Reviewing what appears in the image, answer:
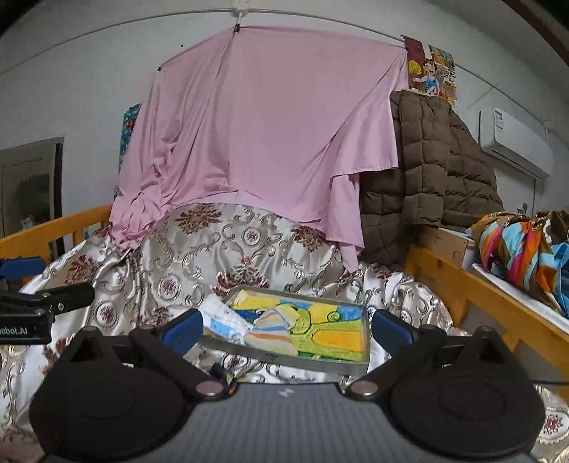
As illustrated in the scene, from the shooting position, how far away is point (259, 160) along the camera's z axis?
43.72 inches

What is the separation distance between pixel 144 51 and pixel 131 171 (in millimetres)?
703

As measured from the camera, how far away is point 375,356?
468mm

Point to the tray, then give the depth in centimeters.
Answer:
(350, 360), 48.2 centimeters

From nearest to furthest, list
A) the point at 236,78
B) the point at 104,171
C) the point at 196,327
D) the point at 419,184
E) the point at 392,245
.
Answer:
1. the point at 196,327
2. the point at 419,184
3. the point at 392,245
4. the point at 236,78
5. the point at 104,171

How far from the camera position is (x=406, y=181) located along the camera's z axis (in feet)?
2.520

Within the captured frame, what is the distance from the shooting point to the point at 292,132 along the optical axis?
110.9cm

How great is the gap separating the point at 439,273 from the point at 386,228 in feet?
0.834

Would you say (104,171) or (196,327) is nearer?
(196,327)

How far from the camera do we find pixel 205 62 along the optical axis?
101.9 cm

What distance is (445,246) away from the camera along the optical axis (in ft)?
2.187

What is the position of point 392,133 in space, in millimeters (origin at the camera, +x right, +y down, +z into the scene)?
(359, -393, 797)

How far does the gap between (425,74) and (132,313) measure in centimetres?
166.9

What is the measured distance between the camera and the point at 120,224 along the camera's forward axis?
2.674 feet

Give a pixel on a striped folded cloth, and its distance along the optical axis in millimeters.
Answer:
[271, 329], 523 millimeters

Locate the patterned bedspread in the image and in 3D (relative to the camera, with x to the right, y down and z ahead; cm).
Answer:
(170, 270), at (-32.0, 6.2, 67.2)

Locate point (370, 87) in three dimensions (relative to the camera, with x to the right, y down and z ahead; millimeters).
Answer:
(403, -780, 1070)

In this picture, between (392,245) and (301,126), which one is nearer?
(392,245)

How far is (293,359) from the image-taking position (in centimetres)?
46.1

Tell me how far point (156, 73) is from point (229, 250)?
1.074 m
